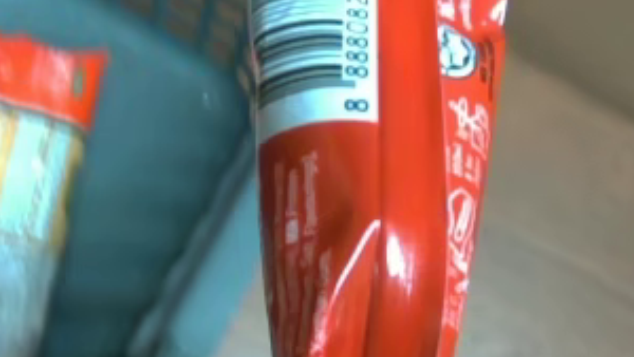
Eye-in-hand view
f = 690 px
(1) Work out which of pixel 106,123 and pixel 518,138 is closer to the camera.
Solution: pixel 106,123
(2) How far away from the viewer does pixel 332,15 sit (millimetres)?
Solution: 70 millimeters
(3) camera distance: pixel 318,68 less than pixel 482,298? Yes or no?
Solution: yes
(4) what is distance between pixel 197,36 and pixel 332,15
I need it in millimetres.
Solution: 434 millimeters
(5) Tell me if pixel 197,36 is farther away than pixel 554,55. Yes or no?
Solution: no
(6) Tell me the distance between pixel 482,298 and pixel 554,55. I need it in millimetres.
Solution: 230 millimeters
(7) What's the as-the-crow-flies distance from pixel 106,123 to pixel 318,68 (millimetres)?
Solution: 443 millimeters
